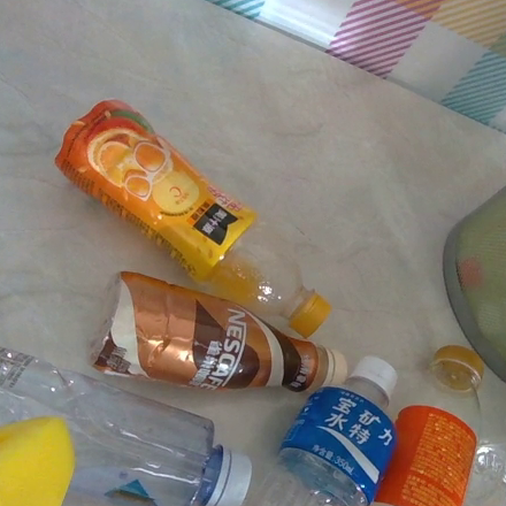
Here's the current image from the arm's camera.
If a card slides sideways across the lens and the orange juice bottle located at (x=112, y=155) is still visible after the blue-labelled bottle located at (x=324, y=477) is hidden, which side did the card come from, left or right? Right.
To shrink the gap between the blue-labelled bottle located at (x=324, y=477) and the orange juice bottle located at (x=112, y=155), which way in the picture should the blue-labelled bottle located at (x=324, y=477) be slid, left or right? Left.
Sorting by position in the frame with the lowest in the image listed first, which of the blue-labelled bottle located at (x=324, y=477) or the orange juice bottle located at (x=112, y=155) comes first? The blue-labelled bottle.
